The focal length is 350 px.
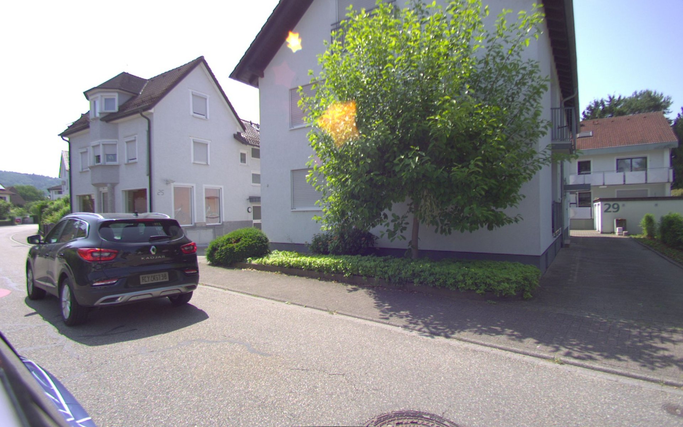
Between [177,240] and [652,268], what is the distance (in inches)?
439

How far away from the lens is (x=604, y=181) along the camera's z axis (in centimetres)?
3082

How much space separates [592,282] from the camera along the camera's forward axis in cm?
742

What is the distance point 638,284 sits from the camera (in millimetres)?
7180

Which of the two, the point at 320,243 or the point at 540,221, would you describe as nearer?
the point at 540,221

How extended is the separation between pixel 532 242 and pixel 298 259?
5425 mm

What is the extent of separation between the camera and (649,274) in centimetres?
819

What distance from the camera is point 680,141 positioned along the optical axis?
27.4 meters

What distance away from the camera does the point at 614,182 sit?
1149 inches

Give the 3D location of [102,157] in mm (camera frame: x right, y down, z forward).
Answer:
(-12856, -2945, 19498)

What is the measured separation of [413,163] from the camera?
588cm

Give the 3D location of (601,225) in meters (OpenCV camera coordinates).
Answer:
(20.02, 0.98, 26.76)

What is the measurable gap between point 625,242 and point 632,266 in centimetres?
935

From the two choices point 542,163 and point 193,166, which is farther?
point 193,166

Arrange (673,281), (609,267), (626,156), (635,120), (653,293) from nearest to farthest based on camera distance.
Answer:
(653,293) < (673,281) < (609,267) < (626,156) < (635,120)

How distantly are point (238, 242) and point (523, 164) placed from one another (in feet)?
25.6

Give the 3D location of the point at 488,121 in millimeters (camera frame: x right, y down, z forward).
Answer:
(2606, -1514, 6081)

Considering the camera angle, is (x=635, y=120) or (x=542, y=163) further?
(x=635, y=120)

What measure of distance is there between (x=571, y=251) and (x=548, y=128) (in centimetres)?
765

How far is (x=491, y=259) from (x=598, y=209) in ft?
84.0

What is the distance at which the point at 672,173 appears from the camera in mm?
27424

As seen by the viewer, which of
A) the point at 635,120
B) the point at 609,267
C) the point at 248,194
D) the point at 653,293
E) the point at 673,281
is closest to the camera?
the point at 653,293

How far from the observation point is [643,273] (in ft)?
28.0
